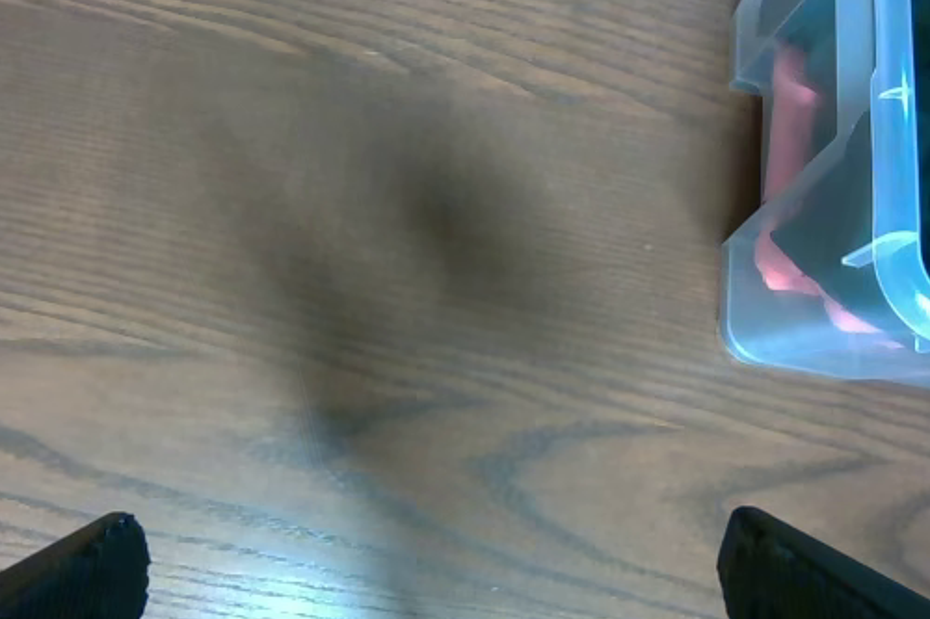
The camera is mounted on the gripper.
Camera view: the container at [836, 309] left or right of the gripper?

right

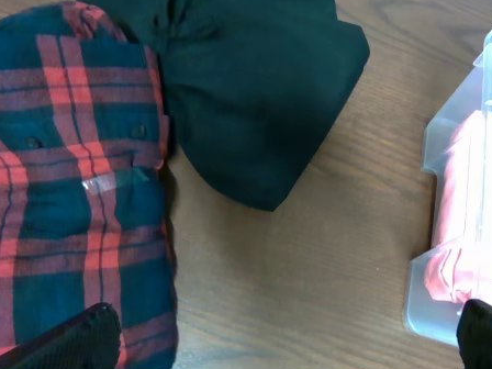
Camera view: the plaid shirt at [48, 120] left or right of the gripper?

left

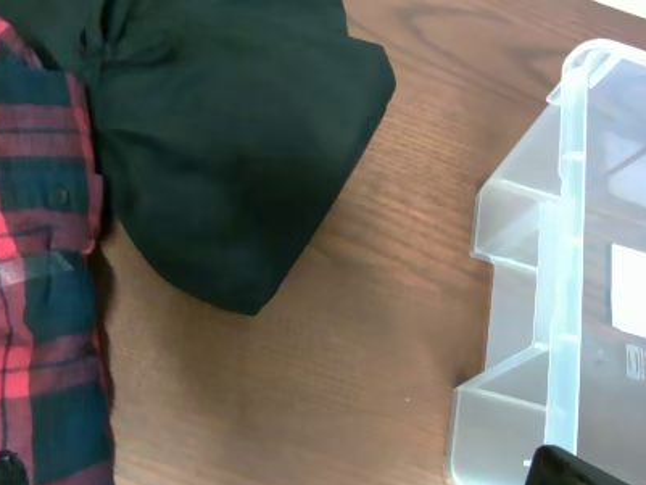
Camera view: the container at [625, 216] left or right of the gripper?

right

